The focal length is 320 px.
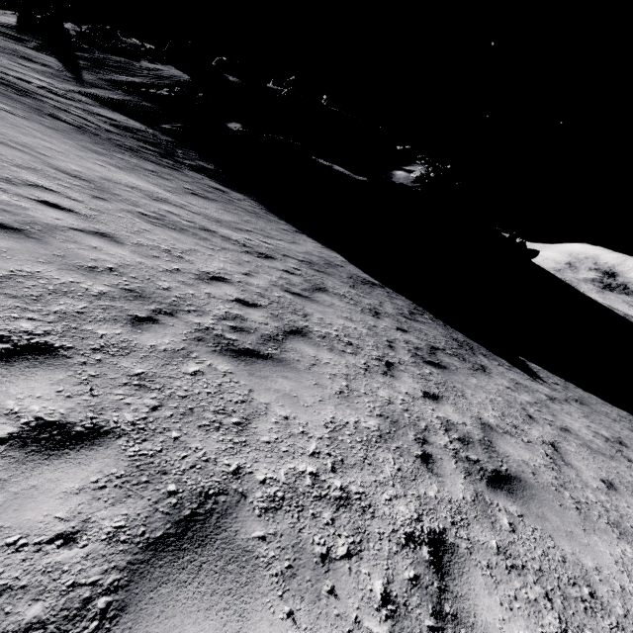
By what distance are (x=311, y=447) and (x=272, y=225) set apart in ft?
44.6

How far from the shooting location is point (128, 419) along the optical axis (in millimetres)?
2654

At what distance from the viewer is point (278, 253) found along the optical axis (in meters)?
11.9

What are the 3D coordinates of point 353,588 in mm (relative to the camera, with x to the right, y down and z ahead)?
(264, 1939, 2252)

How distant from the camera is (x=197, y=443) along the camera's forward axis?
276 centimetres

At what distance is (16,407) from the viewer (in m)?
2.31

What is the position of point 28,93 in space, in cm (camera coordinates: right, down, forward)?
(-1395, -1079, 1531)

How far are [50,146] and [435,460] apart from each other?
13.7m

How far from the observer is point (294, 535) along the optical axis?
2408 mm

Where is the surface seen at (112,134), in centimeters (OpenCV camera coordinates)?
(-1043, -932, 1616)

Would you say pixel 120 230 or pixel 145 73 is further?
pixel 145 73

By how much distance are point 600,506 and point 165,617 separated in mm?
6917

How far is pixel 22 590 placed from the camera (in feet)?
4.99

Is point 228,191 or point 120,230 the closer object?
point 120,230

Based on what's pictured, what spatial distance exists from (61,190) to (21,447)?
725 cm

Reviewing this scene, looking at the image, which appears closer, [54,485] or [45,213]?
[54,485]

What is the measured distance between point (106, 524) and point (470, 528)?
3.43 meters

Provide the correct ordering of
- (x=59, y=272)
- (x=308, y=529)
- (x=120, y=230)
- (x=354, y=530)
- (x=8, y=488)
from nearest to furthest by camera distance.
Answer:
(x=8, y=488) → (x=308, y=529) → (x=354, y=530) → (x=59, y=272) → (x=120, y=230)

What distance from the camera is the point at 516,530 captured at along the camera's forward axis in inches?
147

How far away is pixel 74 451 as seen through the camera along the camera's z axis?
7.29 feet

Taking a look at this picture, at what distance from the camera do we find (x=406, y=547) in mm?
2793

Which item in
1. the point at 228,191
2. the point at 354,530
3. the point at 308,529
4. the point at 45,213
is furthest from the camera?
the point at 228,191

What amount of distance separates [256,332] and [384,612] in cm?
385
